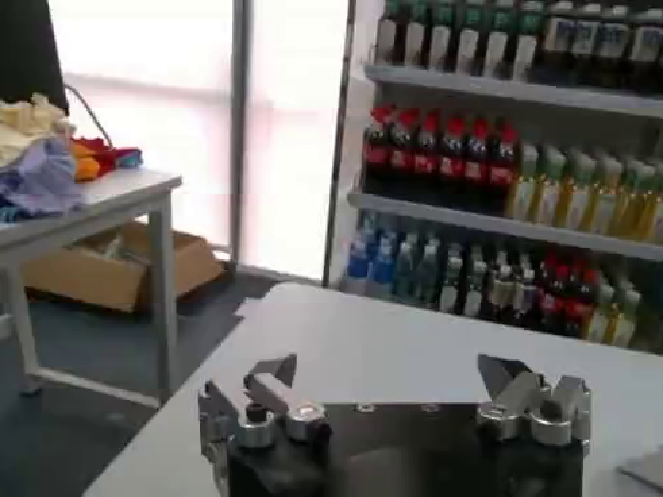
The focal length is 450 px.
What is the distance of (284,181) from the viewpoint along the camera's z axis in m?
2.07

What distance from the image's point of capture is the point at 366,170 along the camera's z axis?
130.4 centimetres

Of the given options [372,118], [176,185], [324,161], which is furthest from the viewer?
[324,161]

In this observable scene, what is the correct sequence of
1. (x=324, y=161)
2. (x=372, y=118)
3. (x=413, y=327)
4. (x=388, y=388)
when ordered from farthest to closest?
(x=324, y=161), (x=372, y=118), (x=413, y=327), (x=388, y=388)

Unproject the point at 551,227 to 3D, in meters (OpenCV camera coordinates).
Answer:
(0.602, -0.057, 1.176)

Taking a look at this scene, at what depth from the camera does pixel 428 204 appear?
124.8 centimetres

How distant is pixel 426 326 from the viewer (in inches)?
20.02

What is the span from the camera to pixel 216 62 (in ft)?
6.53

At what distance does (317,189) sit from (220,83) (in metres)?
0.63

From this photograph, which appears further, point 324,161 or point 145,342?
point 324,161

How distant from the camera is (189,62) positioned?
2.02 m

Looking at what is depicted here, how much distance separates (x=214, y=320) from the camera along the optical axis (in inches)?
75.78

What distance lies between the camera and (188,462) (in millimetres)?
310

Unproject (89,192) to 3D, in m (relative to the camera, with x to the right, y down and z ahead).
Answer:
(-0.454, -0.106, 0.872)

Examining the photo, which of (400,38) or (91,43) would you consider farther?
(91,43)

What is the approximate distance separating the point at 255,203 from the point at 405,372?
1.80 metres

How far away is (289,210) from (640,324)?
1.46 m

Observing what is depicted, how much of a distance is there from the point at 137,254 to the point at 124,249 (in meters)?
0.08

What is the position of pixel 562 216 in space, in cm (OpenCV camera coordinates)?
(63.6, -8.8, 118.2)

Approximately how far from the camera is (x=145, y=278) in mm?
1886

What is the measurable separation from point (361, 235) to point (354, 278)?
0.14 meters

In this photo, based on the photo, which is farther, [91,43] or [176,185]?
[91,43]

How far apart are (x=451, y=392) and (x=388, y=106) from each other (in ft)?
3.76
